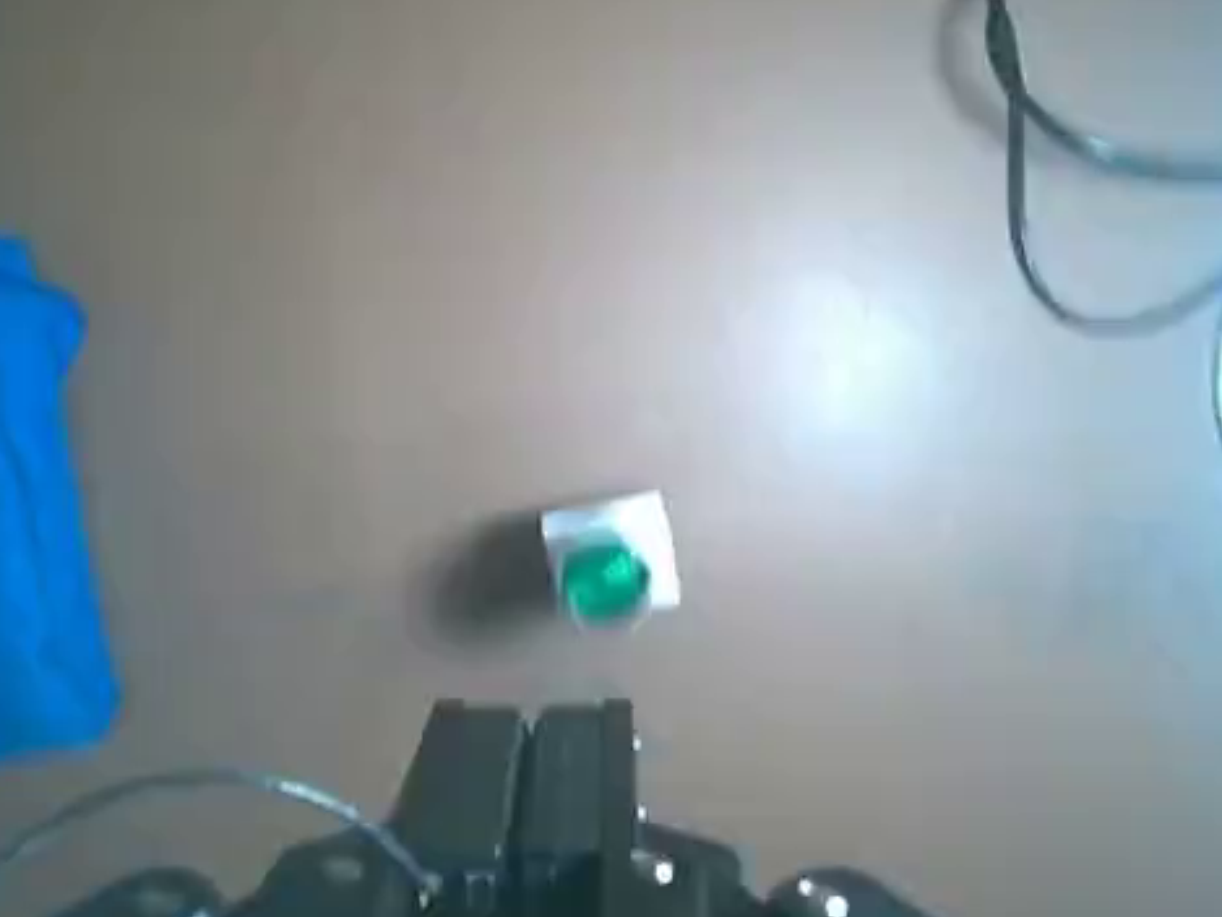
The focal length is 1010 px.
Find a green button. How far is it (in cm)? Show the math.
Position in the image: (603, 577)
Opposite edges: (564, 582), (650, 582)
Apparent size = 650 − 564 = 86 px
Physical size ≈ 2.3 cm
Depth = focal length × physical size / apparent size = 1010 × 2.3 / 86 = 27.0 cm
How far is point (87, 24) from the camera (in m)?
0.34
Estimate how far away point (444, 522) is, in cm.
34.4
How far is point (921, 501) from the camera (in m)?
0.34
